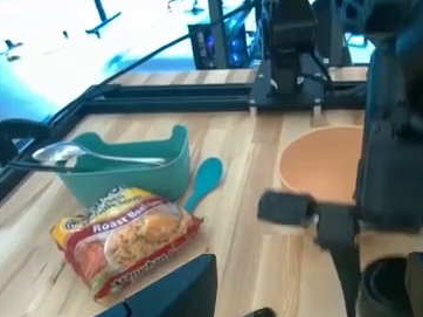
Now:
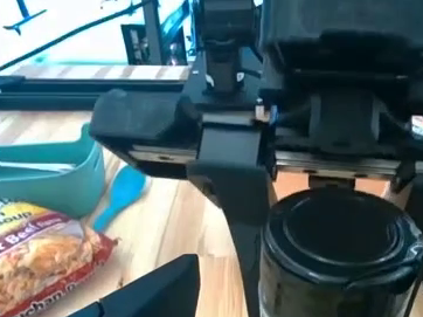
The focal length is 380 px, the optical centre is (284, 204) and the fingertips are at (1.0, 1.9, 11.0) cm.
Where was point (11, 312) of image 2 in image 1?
[133, 267]
